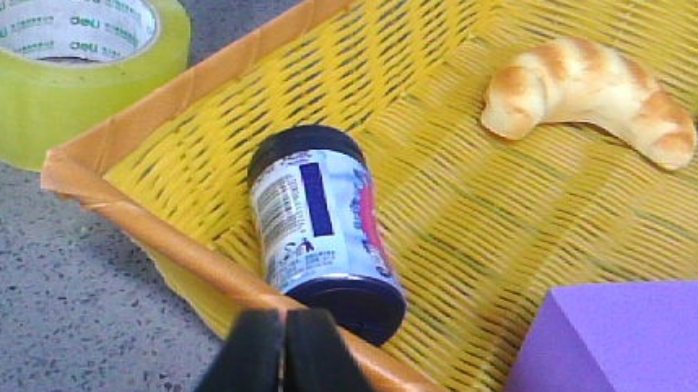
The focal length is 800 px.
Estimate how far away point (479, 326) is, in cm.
32.1
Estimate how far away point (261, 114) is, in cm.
32.8
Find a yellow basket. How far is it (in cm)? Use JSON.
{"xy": [388, 57], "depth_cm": 40.9}
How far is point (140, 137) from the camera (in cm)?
27.0
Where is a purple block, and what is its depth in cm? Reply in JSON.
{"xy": [643, 383], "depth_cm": 23.1}
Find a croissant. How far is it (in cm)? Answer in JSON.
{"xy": [571, 78], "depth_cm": 41.9}
